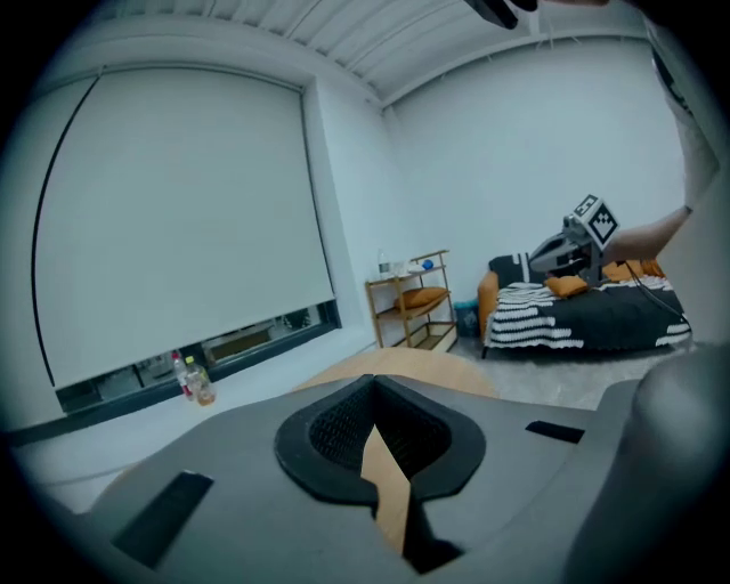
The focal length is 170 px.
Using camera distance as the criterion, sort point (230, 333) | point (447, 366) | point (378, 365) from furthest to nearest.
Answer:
1. point (230, 333)
2. point (378, 365)
3. point (447, 366)

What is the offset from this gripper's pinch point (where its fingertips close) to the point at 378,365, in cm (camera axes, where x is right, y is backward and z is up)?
(2.4, -41.3, -18.4)

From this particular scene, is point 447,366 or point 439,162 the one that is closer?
point 447,366

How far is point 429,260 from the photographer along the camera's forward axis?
1139 millimetres

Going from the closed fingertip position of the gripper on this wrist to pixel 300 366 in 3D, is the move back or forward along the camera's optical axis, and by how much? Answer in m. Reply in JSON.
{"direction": "forward", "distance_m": 0.649}

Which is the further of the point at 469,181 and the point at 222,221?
the point at 469,181

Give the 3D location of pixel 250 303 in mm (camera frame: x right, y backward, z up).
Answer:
(-605, -783, -64)

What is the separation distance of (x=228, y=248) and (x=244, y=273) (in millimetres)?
153

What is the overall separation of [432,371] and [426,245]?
4.907 ft

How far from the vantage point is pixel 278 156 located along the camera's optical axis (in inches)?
35.37

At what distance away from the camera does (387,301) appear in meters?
1.27

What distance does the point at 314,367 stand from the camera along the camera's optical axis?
0.79 meters

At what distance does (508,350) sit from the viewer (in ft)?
3.26

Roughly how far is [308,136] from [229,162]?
0.67 meters

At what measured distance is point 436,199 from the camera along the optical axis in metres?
1.50

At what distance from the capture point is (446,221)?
1.50 m

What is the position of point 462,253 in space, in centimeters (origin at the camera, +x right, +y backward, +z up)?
(88.8, -148.3, 35.6)

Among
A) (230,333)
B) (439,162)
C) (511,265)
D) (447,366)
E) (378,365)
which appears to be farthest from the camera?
(439,162)

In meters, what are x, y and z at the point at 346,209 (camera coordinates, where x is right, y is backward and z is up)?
(-0.139, -1.027, 0.524)

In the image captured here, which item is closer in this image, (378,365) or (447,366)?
(447,366)

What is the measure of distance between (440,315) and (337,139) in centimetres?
175.7

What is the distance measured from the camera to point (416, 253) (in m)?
1.63

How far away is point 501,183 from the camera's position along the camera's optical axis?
1106 millimetres

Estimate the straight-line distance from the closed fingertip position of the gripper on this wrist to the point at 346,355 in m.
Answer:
0.90

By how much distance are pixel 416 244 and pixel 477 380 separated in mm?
1504

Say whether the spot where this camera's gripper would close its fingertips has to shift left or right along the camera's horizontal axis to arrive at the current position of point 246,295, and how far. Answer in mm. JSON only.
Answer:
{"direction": "left", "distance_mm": 627}

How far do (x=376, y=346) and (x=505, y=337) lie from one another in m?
0.80
